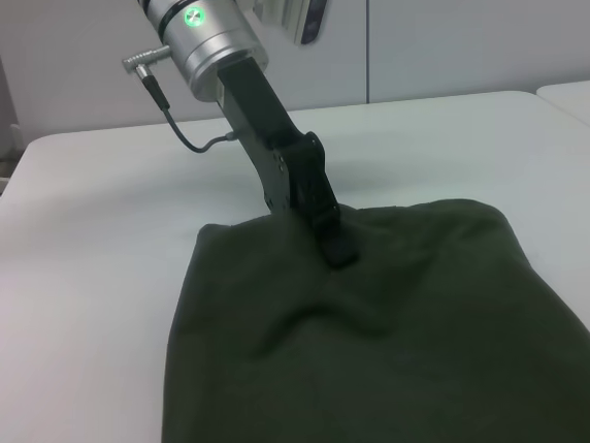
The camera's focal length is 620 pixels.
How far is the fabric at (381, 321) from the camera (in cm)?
36.3
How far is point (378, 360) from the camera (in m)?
0.353
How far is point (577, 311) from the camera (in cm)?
40.0
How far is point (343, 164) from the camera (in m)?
0.621
